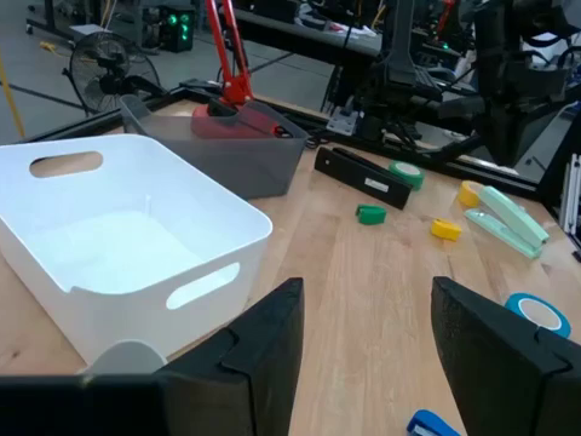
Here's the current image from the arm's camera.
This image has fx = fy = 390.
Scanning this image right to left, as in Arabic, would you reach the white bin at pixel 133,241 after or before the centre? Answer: After.
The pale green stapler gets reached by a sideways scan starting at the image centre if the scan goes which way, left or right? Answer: Right.
